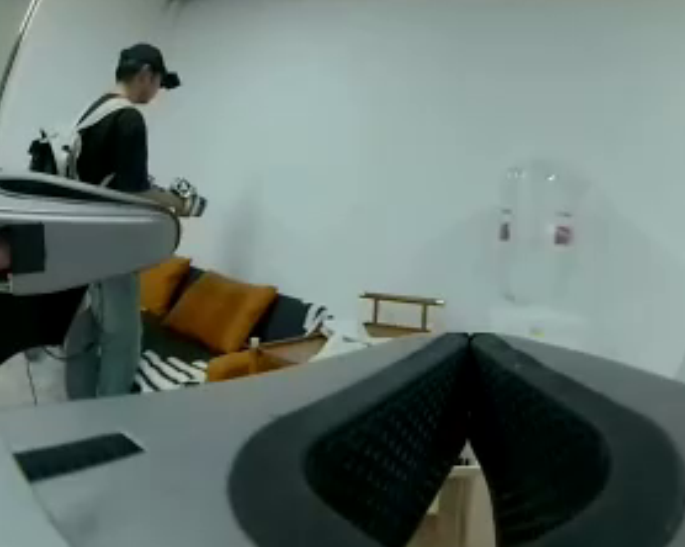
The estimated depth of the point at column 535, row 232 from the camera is 1.037 m.
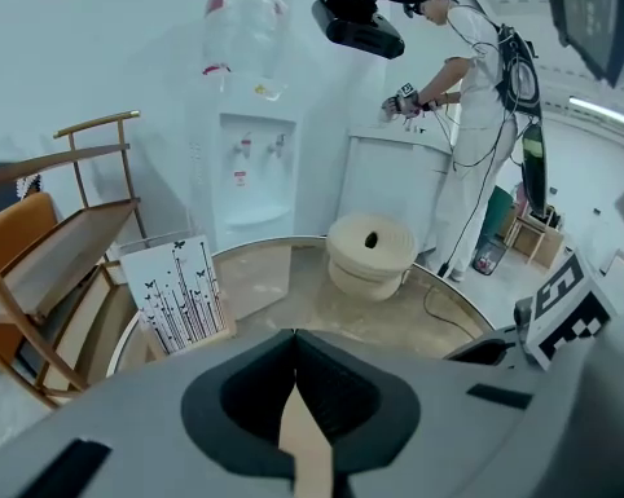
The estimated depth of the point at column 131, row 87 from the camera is 0.428 m.
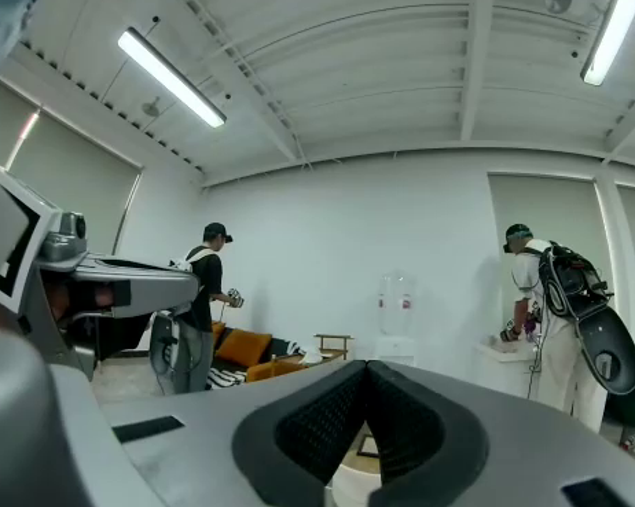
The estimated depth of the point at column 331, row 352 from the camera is 1.644 m.
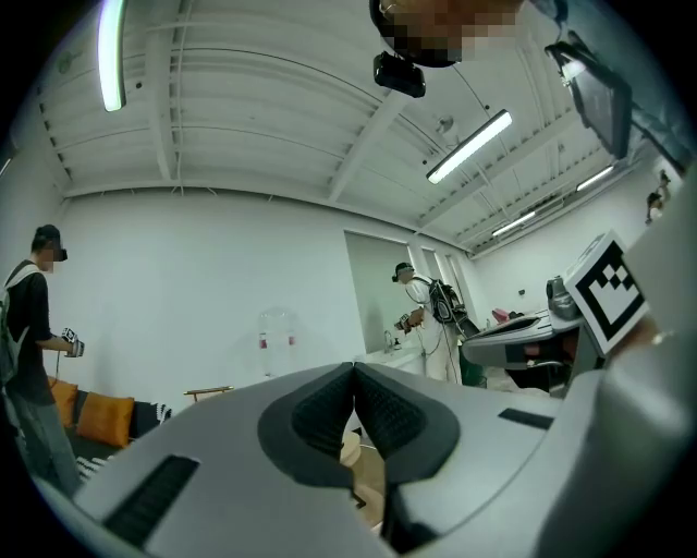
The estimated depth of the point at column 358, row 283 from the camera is 2.022 m.
